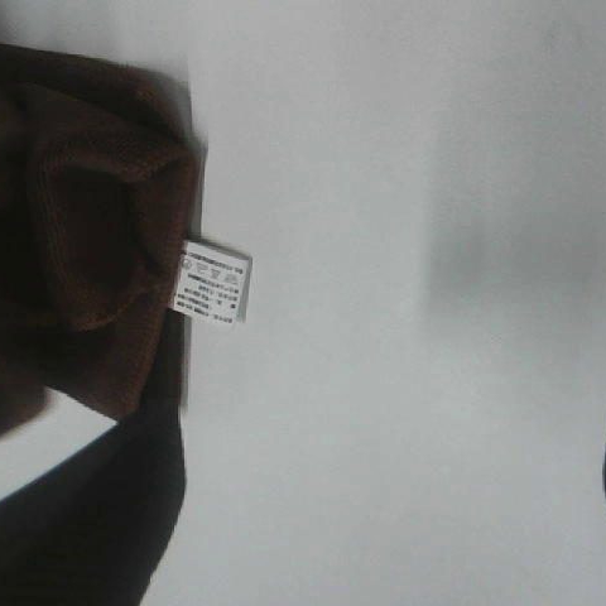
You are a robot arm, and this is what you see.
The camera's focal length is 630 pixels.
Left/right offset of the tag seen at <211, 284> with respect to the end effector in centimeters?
left by 6.1
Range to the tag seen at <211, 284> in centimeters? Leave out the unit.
22.3
